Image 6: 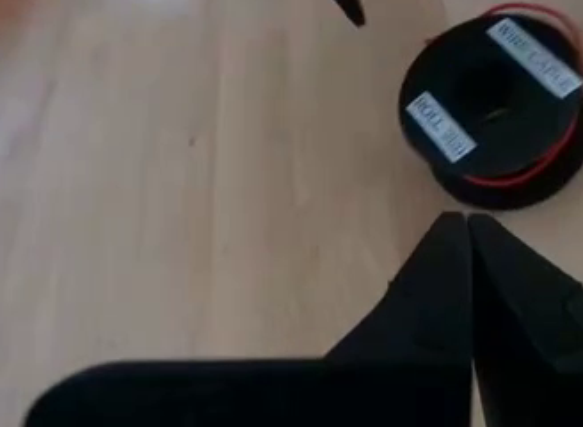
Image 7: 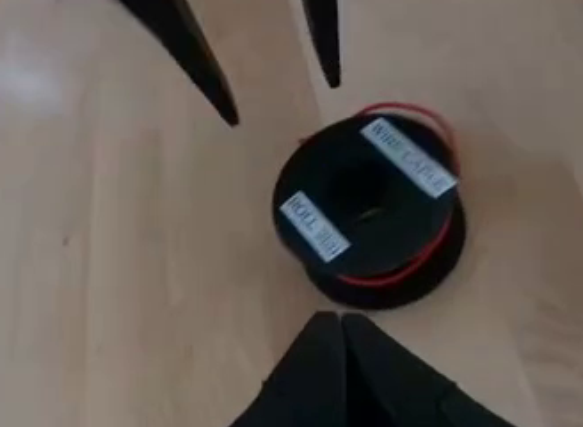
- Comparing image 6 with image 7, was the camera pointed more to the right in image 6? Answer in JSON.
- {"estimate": "no"}
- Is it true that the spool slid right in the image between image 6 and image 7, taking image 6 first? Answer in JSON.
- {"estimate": "no"}
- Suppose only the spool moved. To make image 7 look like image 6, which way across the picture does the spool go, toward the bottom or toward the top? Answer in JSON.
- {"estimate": "toward the top"}
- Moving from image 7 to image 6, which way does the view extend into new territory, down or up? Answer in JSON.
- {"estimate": "down"}
